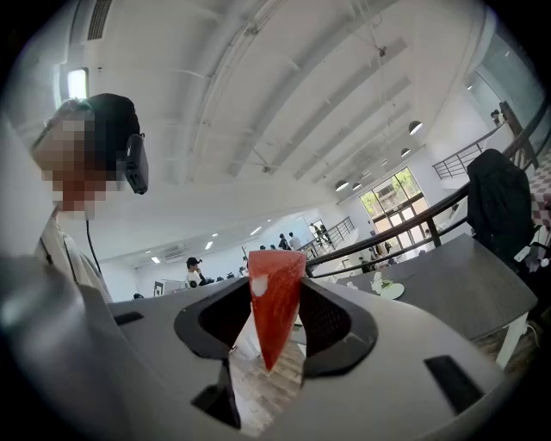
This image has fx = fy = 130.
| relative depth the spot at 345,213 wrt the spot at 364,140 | 3.8 m. |
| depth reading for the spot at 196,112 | 1.4 m. |
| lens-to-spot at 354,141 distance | 4.4 m. |
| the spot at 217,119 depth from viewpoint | 1.9 m. |
